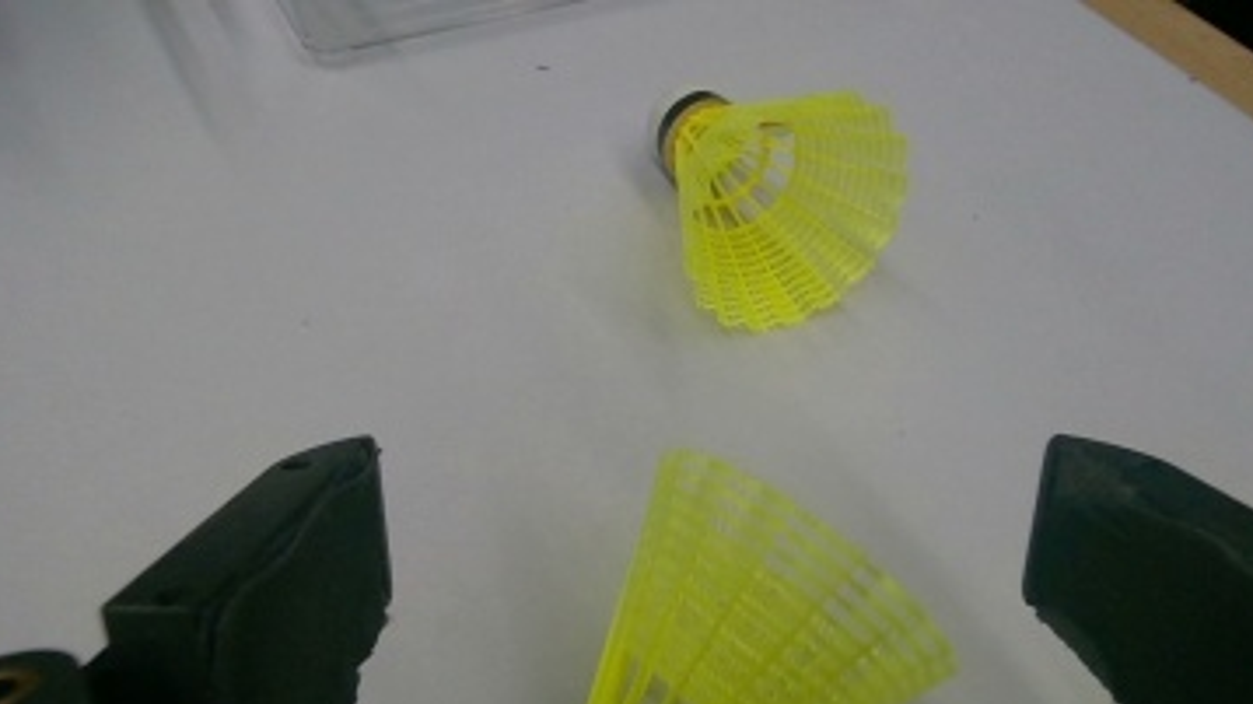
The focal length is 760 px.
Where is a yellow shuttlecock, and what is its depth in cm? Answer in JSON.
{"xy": [768, 267], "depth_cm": 22.5}
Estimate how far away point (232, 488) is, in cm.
17.3
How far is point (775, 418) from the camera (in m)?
0.20
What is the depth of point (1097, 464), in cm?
8.3
